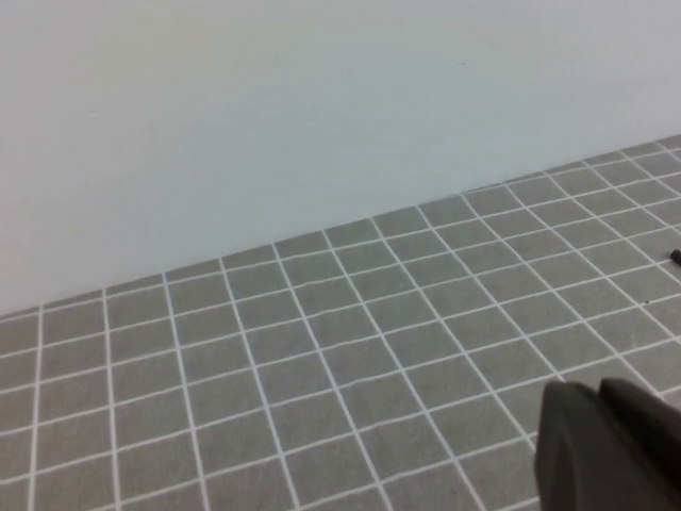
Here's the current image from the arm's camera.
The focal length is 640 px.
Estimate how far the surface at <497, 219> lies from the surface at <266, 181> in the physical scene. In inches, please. 8.0 inches.
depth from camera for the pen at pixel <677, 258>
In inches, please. 19.6 inches.
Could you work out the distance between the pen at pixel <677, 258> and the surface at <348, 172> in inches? 10.4 inches.
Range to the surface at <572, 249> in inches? 20.5 inches.
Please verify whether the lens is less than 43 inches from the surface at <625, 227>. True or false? True.
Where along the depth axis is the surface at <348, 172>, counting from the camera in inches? 21.2 inches.
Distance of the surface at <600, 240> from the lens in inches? 20.8 inches.
